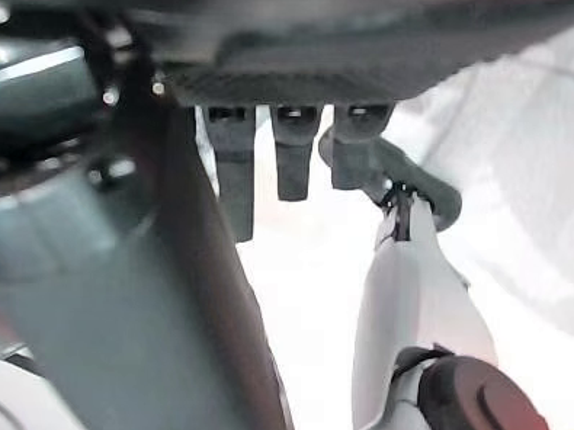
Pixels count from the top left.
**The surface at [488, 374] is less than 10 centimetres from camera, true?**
No

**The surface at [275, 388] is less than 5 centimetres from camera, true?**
No

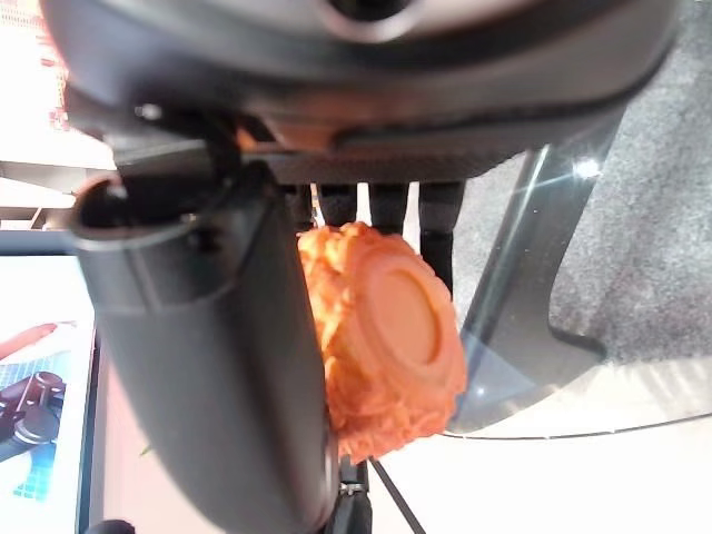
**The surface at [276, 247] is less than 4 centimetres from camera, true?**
No

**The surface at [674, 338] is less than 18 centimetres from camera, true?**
No

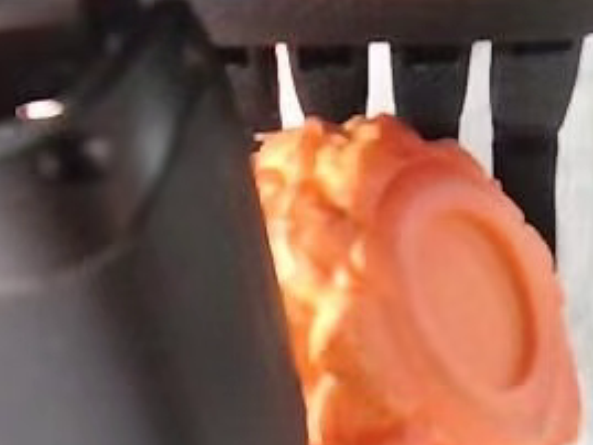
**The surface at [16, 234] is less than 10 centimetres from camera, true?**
Yes

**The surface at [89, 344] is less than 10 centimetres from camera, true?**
Yes

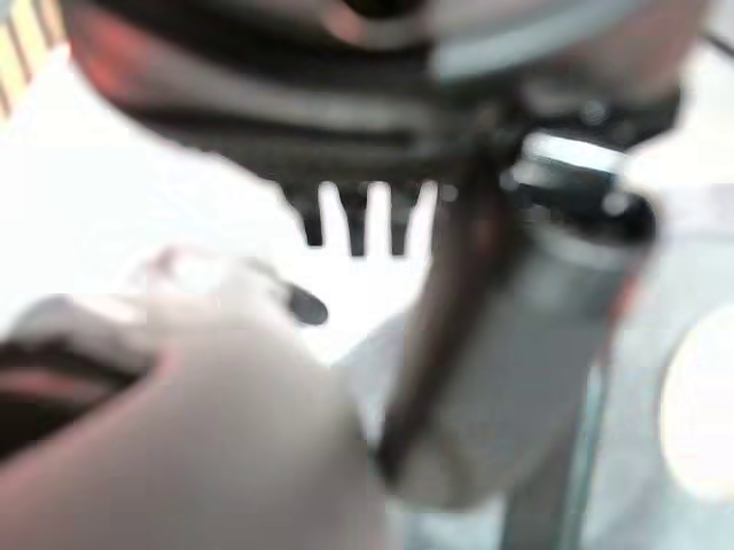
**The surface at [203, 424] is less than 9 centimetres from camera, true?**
Yes

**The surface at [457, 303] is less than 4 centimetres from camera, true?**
No

